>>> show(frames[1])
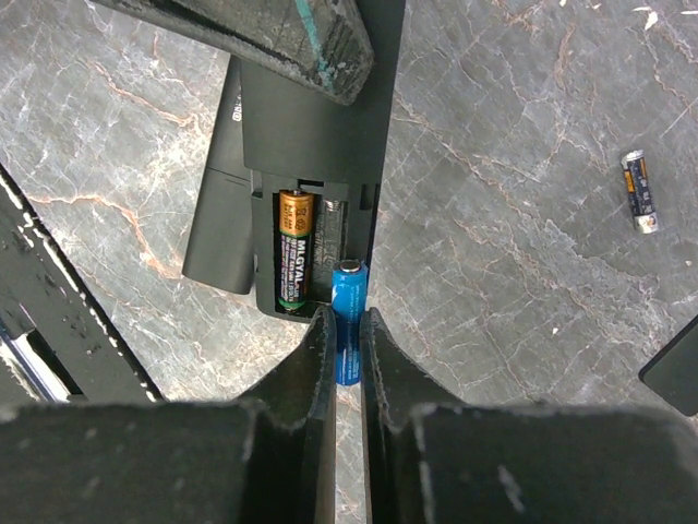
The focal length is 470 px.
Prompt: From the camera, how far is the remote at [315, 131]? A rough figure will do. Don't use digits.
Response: twelve centimetres

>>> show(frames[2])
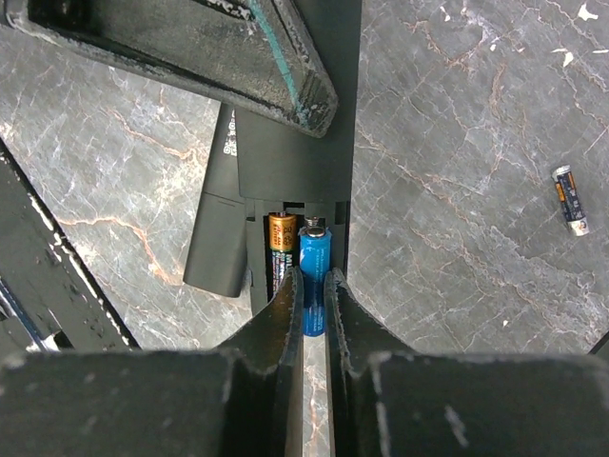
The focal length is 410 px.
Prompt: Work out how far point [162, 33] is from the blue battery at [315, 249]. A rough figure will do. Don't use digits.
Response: eight centimetres

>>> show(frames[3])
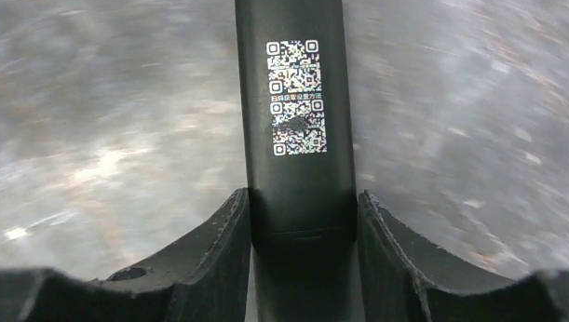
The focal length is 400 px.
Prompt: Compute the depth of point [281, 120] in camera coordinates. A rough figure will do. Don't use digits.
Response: fourteen centimetres

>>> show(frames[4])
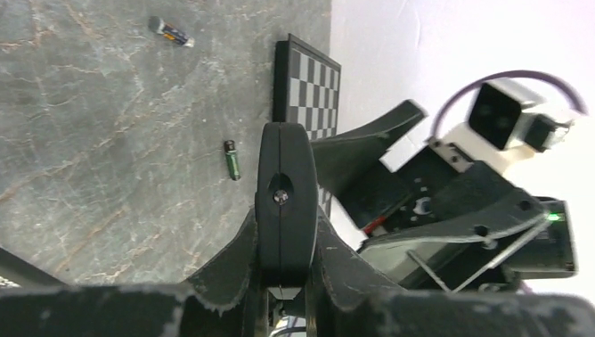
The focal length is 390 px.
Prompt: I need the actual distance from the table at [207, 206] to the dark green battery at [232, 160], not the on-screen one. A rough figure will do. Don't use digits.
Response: five centimetres

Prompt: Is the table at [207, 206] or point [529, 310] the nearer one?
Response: point [529, 310]

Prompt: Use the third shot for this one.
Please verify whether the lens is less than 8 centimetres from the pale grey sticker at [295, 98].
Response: no

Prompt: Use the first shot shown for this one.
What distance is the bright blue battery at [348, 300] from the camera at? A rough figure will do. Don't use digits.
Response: thirteen centimetres

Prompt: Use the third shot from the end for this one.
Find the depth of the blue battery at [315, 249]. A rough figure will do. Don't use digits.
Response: fourteen centimetres

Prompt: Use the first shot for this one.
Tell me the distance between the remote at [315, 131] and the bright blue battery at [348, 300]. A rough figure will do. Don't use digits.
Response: five centimetres

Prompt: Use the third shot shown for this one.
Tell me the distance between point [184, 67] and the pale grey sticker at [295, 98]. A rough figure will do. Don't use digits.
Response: five centimetres

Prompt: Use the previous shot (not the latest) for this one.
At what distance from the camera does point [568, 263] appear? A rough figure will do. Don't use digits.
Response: sixteen centimetres

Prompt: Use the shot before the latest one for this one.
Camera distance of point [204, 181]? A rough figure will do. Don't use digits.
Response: sixteen centimetres

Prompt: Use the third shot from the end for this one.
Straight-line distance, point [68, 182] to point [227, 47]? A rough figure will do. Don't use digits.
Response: twenty-two centimetres

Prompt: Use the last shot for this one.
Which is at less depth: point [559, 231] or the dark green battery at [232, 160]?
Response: point [559, 231]

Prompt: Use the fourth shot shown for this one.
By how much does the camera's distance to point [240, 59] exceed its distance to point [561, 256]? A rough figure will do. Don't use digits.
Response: ten centimetres

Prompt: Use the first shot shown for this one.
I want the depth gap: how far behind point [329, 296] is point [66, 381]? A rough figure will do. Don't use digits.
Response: fourteen centimetres

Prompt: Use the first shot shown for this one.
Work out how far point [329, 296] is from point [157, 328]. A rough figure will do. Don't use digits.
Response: seventeen centimetres

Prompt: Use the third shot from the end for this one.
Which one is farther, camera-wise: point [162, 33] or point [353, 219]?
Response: point [353, 219]

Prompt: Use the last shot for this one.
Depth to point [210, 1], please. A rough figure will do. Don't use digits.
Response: thirty-three centimetres

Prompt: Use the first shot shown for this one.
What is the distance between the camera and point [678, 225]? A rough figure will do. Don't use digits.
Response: twenty-four centimetres

